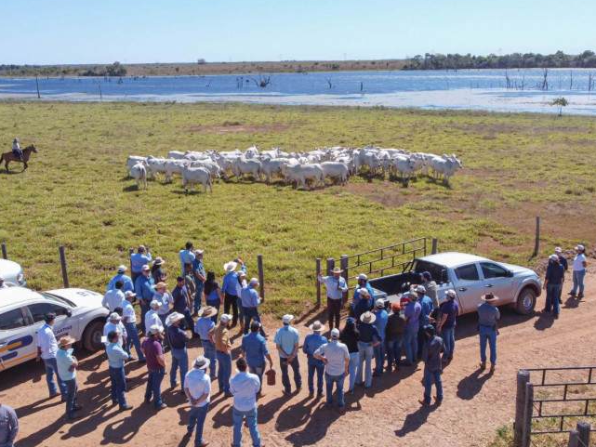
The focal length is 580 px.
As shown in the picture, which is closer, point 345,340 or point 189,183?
point 345,340

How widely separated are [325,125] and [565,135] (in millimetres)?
20580

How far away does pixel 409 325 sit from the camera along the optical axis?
1195 cm

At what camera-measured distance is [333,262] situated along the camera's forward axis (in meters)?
14.7

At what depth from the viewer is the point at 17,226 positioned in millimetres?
22235

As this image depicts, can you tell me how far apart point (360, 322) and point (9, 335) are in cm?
685

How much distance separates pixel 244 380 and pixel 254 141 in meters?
36.4

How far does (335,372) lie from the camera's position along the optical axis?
1022cm

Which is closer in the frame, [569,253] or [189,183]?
[569,253]

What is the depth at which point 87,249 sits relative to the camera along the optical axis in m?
19.7

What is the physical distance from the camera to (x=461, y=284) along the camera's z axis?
13955 millimetres

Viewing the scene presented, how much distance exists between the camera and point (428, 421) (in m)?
10.2

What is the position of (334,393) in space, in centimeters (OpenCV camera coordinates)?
(70, 327, 1122)

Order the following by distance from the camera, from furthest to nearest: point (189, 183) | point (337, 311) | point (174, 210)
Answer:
point (189, 183) → point (174, 210) → point (337, 311)

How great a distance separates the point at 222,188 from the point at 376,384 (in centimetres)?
1912

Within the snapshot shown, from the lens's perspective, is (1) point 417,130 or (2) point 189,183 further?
(1) point 417,130

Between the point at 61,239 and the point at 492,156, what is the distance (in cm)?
2721

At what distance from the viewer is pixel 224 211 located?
24404 mm

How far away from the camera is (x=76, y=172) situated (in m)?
32.4

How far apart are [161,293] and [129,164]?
20.1m

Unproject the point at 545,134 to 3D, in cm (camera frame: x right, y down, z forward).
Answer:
(1991, -719, 4714)

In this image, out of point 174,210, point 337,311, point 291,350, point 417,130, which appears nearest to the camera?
point 291,350

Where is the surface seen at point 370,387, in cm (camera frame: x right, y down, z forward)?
(142, 323, 1145)
